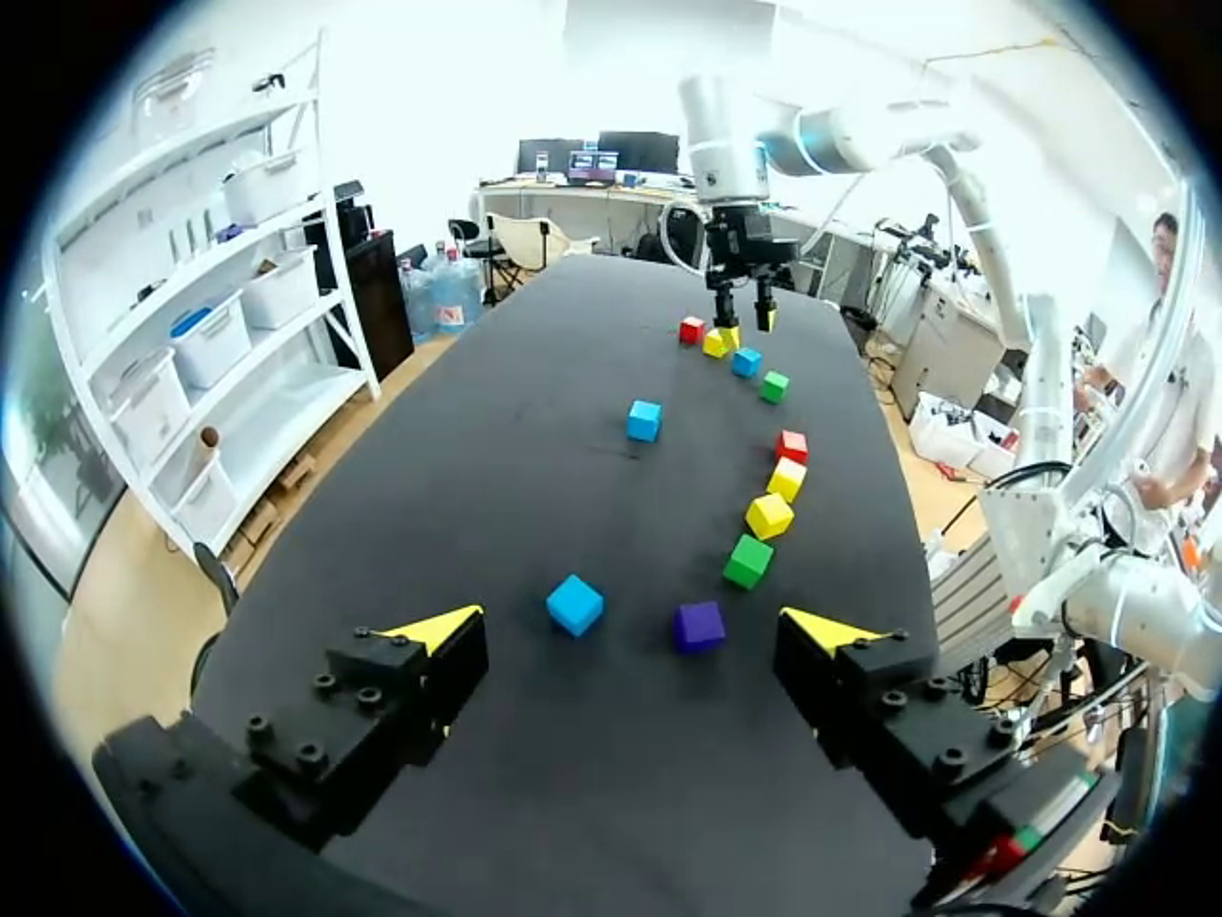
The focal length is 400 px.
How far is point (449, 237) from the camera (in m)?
1.990
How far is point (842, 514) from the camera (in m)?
0.394
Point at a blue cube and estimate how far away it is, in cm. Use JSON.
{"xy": [573, 604], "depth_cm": 27.9}
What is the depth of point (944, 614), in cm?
55.5
